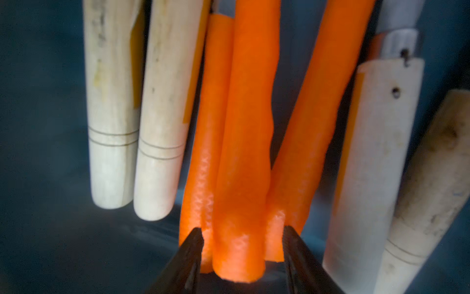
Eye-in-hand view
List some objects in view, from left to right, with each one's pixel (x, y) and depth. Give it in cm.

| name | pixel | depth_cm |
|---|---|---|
| wooden handled tool | [114, 38] | 7.0 |
| wooden handled tool | [177, 30] | 6.8 |
| orange handled tool | [196, 210] | 8.5 |
| orange handled tool | [320, 143] | 7.6 |
| wooden handled tool | [386, 91] | 6.5 |

